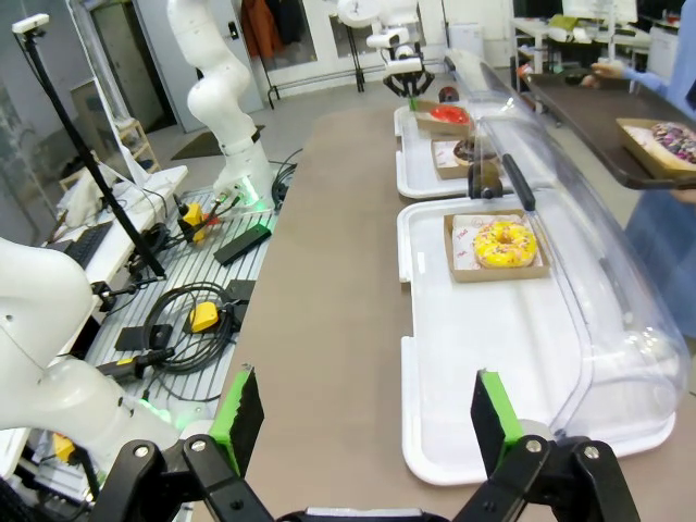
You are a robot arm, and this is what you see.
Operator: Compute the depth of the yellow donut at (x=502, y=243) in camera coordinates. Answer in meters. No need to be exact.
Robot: 0.54 m
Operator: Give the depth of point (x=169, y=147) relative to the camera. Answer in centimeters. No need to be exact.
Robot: 387 cm
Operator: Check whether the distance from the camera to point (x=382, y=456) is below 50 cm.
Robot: Yes
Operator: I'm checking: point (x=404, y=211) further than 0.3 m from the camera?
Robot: Yes
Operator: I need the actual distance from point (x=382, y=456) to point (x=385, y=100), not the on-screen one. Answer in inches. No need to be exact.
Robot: 141 in
